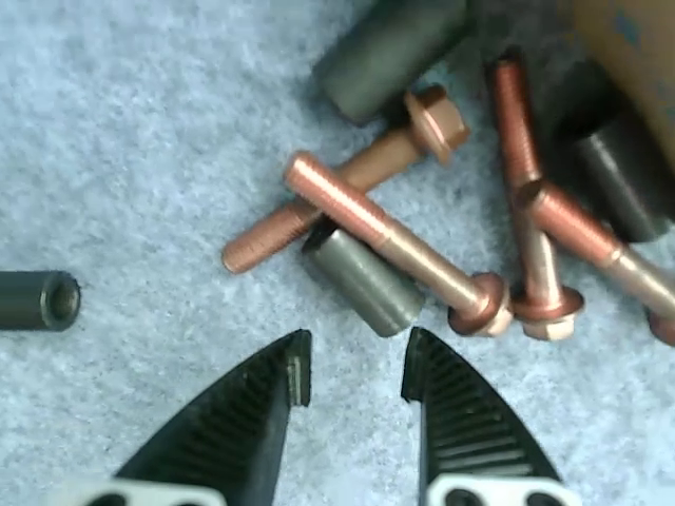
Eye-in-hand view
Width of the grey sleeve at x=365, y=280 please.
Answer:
The real-world width of the grey sleeve at x=365, y=280 is close to 14 millimeters.
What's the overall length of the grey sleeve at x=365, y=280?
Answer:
At full length, the grey sleeve at x=365, y=280 measures close to 37 millimeters.
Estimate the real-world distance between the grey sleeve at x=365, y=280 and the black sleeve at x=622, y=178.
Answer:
A string stretched from the grey sleeve at x=365, y=280 to the black sleeve at x=622, y=178 would measure 66 millimeters.
